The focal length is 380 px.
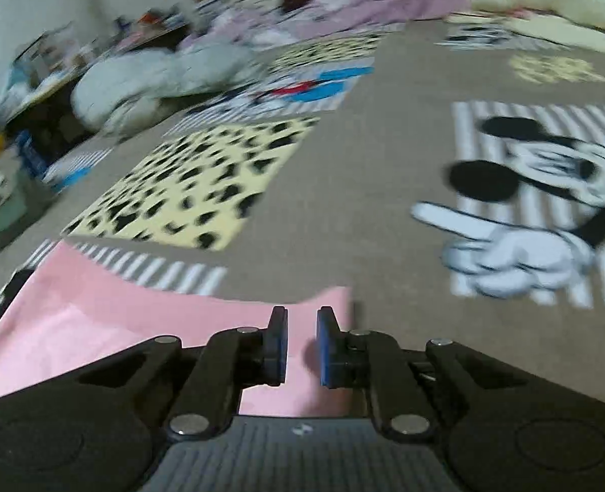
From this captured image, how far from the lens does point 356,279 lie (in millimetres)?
236

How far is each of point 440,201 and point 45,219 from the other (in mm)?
580

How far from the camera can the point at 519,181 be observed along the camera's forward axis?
0.256 metres

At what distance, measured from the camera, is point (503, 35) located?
23.86 inches

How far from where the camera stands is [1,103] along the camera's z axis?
121.0 cm

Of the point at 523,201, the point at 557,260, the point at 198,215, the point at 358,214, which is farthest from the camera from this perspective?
the point at 198,215

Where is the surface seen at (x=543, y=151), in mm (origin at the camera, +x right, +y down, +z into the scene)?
(212, -80, 274)

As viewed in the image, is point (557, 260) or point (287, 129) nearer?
point (557, 260)

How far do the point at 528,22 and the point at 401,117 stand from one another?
50.7 cm

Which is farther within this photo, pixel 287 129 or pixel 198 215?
pixel 287 129

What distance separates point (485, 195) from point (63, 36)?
7.442 ft

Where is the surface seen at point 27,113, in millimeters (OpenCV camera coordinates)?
(-1185, -552, 1223)

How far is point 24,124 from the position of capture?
124.2 centimetres

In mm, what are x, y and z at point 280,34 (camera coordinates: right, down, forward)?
(-70, -681, 1077)

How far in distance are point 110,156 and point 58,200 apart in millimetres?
149

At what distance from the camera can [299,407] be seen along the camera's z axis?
0.152 m

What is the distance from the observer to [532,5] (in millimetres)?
574

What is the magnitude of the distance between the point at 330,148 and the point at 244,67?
52.8 cm

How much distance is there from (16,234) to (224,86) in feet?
1.760

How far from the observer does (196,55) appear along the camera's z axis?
0.768 meters

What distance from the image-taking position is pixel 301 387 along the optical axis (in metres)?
0.163

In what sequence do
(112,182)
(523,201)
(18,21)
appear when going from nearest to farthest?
(523,201) → (112,182) → (18,21)

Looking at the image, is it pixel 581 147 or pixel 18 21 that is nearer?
pixel 581 147
